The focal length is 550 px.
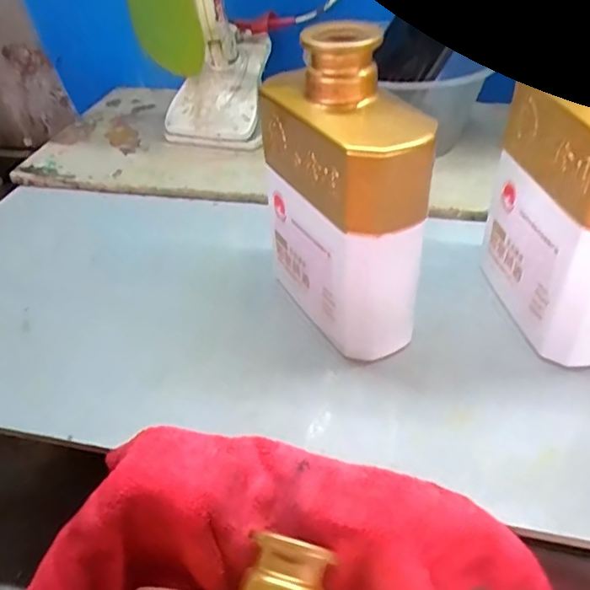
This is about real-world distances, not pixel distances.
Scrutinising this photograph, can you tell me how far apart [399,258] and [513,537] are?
0.138 meters

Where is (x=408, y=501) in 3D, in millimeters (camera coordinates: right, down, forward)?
(48, 87, 230)

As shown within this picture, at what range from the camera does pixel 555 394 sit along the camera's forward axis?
305 mm

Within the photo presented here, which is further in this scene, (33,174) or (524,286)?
(33,174)

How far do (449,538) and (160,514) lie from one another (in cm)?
12.8

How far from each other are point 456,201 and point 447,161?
0.072 meters

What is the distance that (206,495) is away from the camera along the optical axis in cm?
24.2

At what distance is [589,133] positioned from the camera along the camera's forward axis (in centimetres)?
24.5

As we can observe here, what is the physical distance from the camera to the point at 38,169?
486 millimetres

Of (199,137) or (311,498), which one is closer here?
(311,498)

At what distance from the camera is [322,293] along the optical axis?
311mm

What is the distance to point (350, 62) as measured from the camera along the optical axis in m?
0.252

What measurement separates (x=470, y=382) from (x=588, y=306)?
7.5 cm

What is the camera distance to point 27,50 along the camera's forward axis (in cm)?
62.3

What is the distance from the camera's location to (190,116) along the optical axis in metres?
0.496

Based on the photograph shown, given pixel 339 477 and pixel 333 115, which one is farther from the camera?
pixel 333 115

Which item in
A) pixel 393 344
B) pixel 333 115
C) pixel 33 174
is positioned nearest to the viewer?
pixel 333 115

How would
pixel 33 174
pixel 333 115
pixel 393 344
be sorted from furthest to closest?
pixel 33 174
pixel 393 344
pixel 333 115

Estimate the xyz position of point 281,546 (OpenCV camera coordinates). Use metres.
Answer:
(-0.006, 0.101, 0.221)

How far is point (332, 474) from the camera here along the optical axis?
23.9cm

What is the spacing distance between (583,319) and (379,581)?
6.53 inches

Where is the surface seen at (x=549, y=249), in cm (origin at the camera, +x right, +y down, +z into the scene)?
(13.4, -2.4, 28.8)

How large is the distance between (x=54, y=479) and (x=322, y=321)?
0.820 feet
